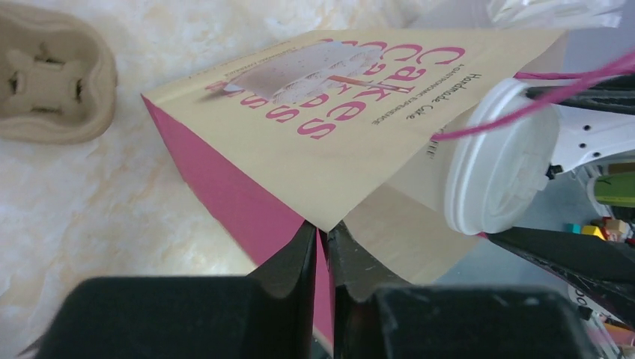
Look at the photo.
During a left-to-right gripper sweep in the camera's view, is the brown pulp cup carrier seen at (58, 70) reached before or after the gripper's present spot?
1) after 2) before
2
Which way should the brown pulp cup carrier seen at (58, 70) slide to get farther from the centre of the photo, left or right?
1) left 2) right
1
Scanning upward from the bottom edge of the image, which of the white lid seen at (496, 176) or the brown pulp cup carrier seen at (58, 70) do you hit last?
1) the brown pulp cup carrier 2) the white lid
1
If a photographer sorted just the brown pulp cup carrier seen at (58, 70) and the white lid seen at (496, 176) into near and far layers, would the brown pulp cup carrier seen at (58, 70) go in the background or the foreground?
1) the background 2) the foreground
1
If the white lid seen at (496, 176) and the brown pulp cup carrier seen at (58, 70) were towed in a line straight toward the camera, would the brown pulp cup carrier seen at (58, 70) be in front?
1) no 2) yes
1
